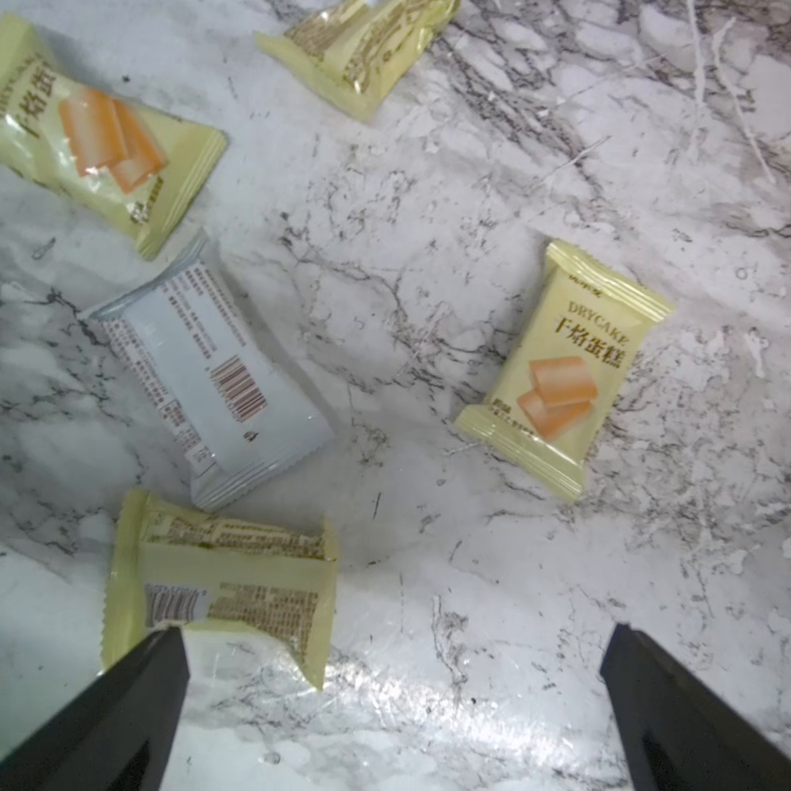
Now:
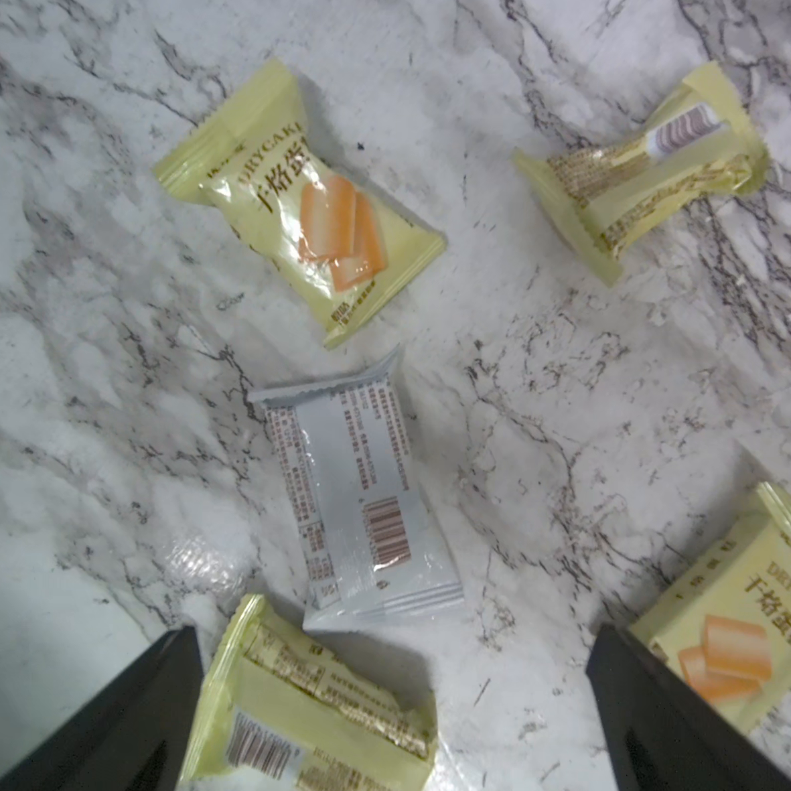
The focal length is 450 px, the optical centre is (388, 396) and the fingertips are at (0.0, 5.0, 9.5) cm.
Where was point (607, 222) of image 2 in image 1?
[343, 64]
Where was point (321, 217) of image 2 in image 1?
[85, 128]
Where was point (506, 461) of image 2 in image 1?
[338, 306]
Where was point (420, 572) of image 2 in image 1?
[282, 414]
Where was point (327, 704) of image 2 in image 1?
[223, 546]
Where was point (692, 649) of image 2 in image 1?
[528, 394]
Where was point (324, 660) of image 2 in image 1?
[218, 520]
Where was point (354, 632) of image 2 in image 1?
[245, 494]
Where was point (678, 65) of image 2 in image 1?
out of view
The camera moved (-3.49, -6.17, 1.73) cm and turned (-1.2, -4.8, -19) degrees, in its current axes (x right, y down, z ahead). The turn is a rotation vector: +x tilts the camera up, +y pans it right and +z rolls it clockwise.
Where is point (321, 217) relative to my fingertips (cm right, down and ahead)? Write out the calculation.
Match in image 1: (85, 128)
Lens distortion: small
With the camera's turn undone = (85, 128) rotated by (1.2, 4.8, 19) degrees = (232, 51)
Parallax in y = 51 - 217 = -166 px
Pixels from centre = 51 - 396 = -345 px
Depth = (focal length × move down - pixels from centre × move ahead) / parallax = (450 × (-6.17) - (-345) × 1.73) / (-166) = (-2776.5 - (-596.85)) / (-166) = -2179.65 / (-166) = 13.1 cm
Right of the camera ≈ -1.9 cm
Down from the camera ≈ -4.9 cm
From the fingertips = (right, down, depth) - fingertips = (-1.9, -4.9, 13.1) - (0.0, 5.0, 9.5) = (-1.9, -9.9, 3.6) cm
Between the fingers? no
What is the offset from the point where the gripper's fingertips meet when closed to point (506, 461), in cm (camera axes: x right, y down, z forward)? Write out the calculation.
Match in image 1: (338, 306)
Lens distortion: small
With the camera's turn undone = (338, 306) rotated by (1.2, 4.8, 19) degrees = (409, 291)
Parallax in y = 291 - 461 = -170 px
Pixels from centre = 291 - 396 = -105 px
Depth = (focal length × move down - pixels from centre × move ahead) / parallax = (450 × (-6.17) - (-105) × 1.73) / (-170) = (-2776.5 - (-181.65)) / (-170) = -2594.85 / (-170) = 15.3 cm
Right of the camera = (x - centre x) × depth / focal length = (506 - 388) × 15.3 / 450 = 4.0 cm
Down from the camera = (y - centre y) × depth / focal length = (461 - 396) × 15.3 / 450 = 2.2 cm
From the fingertips = (right, down, depth) - fingertips = (4.0, 2.2, 15.3) - (0.0, 5.0, 9.5) = (4.0, -2.8, 5.8) cm
Between the fingers? no
